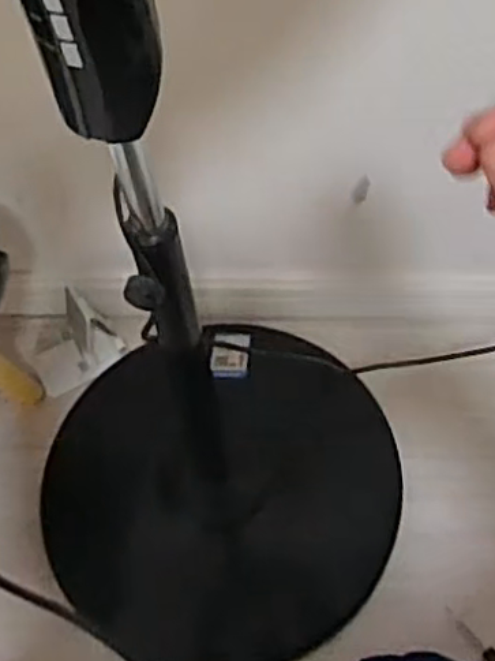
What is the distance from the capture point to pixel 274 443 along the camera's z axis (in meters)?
0.94

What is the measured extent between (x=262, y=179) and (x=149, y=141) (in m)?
0.12

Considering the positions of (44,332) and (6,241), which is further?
(44,332)

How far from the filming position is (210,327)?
970mm

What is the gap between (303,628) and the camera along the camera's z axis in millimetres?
929

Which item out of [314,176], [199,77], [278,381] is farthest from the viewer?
[278,381]

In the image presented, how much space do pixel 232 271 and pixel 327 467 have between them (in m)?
0.24

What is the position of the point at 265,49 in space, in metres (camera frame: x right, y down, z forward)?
(0.016, -0.246, 0.740)

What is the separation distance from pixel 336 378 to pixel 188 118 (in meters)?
0.33

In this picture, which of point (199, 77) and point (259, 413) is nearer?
point (199, 77)

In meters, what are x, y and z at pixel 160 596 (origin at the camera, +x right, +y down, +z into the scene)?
(-0.096, 0.292, 0.972)

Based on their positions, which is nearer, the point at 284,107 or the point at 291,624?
the point at 284,107

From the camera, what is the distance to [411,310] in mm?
963

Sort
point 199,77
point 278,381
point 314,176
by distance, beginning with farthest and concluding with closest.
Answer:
point 278,381 → point 314,176 → point 199,77

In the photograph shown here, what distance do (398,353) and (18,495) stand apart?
1.468ft

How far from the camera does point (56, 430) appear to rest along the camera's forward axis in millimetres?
954

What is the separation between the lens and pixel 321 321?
1.00 metres

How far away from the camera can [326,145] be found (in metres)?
0.83

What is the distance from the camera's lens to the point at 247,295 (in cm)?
99.5

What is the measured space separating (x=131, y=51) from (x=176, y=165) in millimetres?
438

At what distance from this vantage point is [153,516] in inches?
38.59

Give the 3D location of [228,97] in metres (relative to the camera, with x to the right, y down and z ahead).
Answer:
(-0.018, -0.216, 0.786)

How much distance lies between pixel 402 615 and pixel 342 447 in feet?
0.58
